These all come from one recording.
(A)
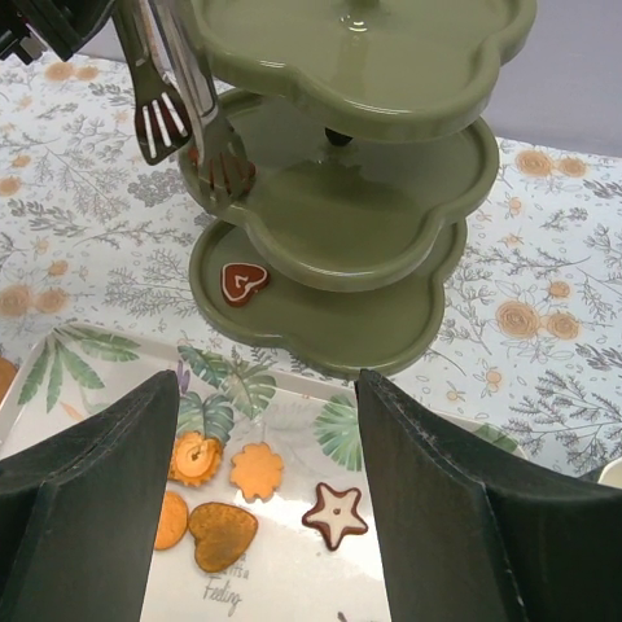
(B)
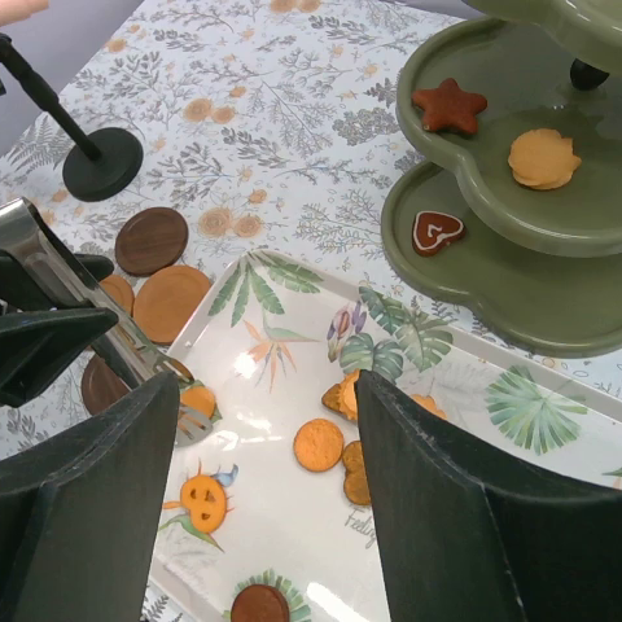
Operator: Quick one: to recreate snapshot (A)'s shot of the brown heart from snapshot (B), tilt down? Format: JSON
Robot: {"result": "no"}
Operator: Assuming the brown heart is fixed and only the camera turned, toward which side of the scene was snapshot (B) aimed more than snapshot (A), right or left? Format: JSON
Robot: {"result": "left"}
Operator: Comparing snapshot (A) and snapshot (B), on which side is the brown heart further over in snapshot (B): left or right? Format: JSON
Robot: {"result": "right"}
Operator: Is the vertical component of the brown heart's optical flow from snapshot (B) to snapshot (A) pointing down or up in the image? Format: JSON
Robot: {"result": "down"}
